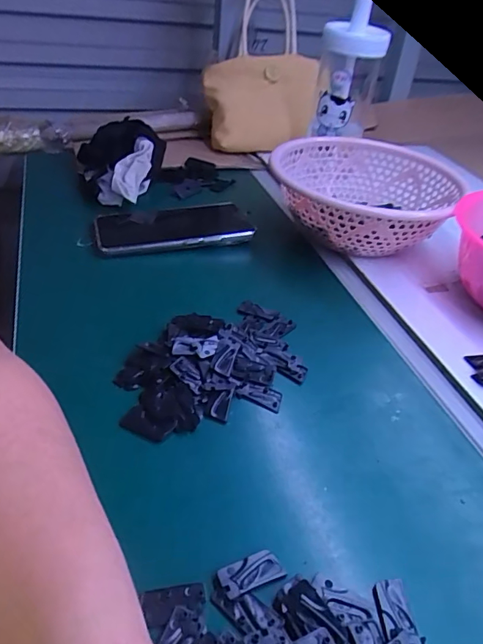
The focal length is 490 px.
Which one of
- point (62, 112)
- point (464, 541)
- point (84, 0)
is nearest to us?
point (464, 541)

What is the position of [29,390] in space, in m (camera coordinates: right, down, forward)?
(-0.113, 0.037, 0.261)

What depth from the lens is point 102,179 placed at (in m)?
0.553

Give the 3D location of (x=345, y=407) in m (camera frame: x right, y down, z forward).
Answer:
(0.075, 0.061, 0.353)

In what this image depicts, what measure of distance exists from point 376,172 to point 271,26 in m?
0.439

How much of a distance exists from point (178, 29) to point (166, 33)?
0.022m

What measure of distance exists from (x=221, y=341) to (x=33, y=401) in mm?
159

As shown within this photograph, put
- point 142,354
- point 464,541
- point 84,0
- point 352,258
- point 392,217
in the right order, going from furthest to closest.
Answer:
point 84,0, point 352,258, point 392,217, point 142,354, point 464,541

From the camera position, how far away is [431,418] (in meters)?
0.356

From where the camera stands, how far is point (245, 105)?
73.7cm

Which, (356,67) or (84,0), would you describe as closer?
(356,67)

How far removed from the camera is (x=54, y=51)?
2.721 feet

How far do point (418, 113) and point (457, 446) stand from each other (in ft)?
2.152

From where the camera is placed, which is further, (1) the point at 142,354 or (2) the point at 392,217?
(2) the point at 392,217

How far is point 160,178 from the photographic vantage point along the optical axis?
647 millimetres

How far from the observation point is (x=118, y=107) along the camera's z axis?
3.039 feet

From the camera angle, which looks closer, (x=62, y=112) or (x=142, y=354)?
(x=142, y=354)

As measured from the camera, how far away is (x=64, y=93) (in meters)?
0.882

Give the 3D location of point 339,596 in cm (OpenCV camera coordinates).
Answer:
(5.0, 14.1, 25.2)

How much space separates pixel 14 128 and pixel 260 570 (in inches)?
26.51

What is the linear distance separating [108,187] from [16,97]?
0.471 metres

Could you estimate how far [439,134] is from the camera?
31.72 inches

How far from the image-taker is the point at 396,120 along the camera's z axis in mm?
820
